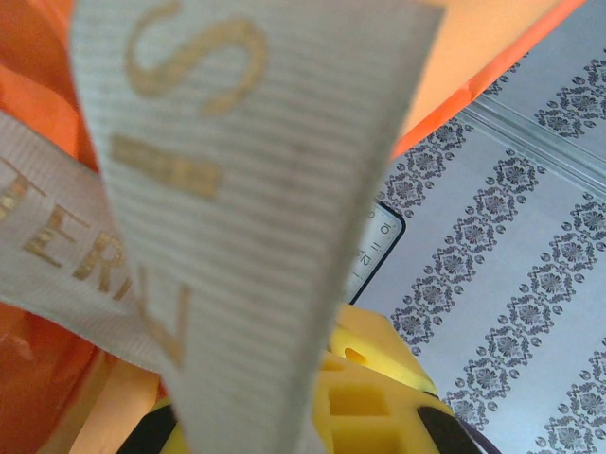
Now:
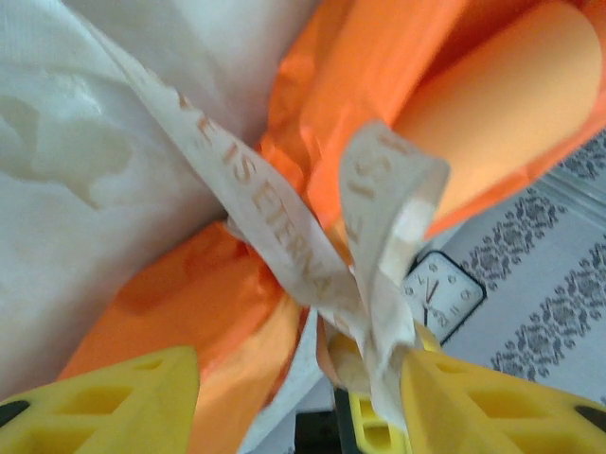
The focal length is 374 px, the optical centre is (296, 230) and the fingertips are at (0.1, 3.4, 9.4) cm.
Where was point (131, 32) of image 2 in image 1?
out of view
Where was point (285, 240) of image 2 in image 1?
[70, 257]
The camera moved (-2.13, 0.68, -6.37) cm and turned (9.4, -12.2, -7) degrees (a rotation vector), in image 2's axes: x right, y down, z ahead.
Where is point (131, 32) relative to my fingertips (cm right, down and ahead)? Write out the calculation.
Match in image 1: out of view, so can't triangulate
Depth by eye ≈ 10.1 cm
Right of the camera = (x − centre x) × depth / focal length = (131 − 296) × 10.1 / 374 = -4.5 cm
Down from the camera = (y − centre y) × depth / focal length = (32 − 230) × 10.1 / 374 = -5.3 cm
From the fingertips = (right, down, depth) − fingertips = (-4.5, -5.3, 10.1) − (0.1, 3.4, 9.4) = (-4.6, -8.7, 0.7) cm
If I closed now, would that point be between the fingertips? no
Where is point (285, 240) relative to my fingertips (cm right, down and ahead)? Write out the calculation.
Match in image 1: (70, 257)
Lens distortion: small
Without the rotation = (70, 257) rotated by (-9.4, 12.2, 7) degrees = (160, 293)
Shift in x = 160 − 285 = -125 px
Pixels from centre = 160 − 296 = -136 px
Depth = (focal length × move right − pixels from centre × move ahead) / shift = (374 × (-2.13) − (-136) × (-6.37)) / (-125) = (-796.62 − 866.32) / (-125) = -1662.94 / (-125) = 13.3 cm
Right of the camera = (x − centre x) × depth / focal length = (285 − 296) × 13.3 / 374 = -0.4 cm
Down from the camera = (y − centre y) × depth / focal length = (240 − 230) × 13.3 / 374 = 0.4 cm
From the fingertips = (right, down, depth) − fingertips = (-0.4, 0.4, 13.3) − (0.1, 3.4, 9.4) = (-0.5, -3.0, 3.9) cm
If I closed now, would that point be between the fingertips? no
